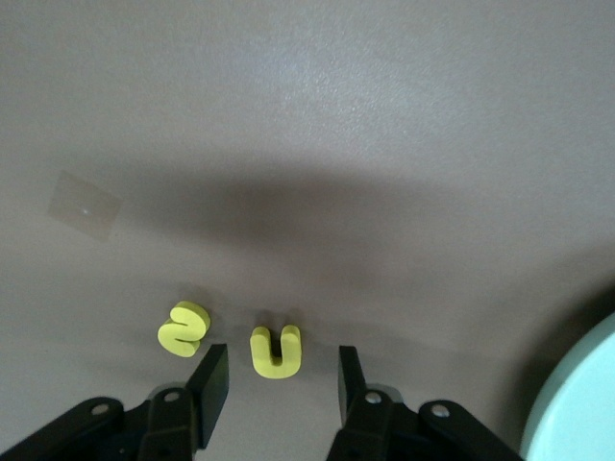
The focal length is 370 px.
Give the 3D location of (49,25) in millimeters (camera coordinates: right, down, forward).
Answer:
(-107, -85, 152)

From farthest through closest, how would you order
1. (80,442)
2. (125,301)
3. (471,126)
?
(125,301) → (471,126) → (80,442)

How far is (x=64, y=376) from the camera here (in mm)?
189

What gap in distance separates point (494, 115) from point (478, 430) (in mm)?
122

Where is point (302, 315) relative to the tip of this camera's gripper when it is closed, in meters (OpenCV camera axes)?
(0.007, -0.020, 0.015)

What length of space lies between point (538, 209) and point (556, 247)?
2.0cm

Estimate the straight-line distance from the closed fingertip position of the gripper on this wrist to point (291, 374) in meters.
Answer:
0.015

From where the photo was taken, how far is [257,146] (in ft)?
0.528

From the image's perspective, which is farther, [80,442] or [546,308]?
[546,308]

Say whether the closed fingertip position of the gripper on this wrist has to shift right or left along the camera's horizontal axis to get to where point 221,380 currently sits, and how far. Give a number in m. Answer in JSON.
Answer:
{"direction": "left", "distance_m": 0.024}

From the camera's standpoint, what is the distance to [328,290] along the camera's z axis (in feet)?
0.575

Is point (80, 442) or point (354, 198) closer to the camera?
point (80, 442)

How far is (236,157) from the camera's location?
0.162 meters

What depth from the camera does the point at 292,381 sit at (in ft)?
0.613

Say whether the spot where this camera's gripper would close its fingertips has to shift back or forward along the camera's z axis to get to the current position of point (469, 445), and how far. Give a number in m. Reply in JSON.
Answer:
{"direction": "back", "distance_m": 0.071}

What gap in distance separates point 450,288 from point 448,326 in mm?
19

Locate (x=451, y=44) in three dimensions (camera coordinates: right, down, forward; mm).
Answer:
(57, -76, 150)

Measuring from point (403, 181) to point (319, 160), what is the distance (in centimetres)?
3.8

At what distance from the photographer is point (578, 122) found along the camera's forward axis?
0.156 meters

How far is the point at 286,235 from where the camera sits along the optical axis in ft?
0.557

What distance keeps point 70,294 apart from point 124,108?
0.093 metres

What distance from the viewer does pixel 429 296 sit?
0.573ft

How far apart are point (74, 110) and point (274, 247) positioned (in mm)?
105

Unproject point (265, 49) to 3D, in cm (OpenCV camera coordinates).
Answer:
(-1.8, -7.5, 15.2)

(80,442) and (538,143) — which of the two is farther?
(538,143)

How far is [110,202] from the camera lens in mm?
168

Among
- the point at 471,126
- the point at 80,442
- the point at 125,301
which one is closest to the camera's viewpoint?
the point at 80,442
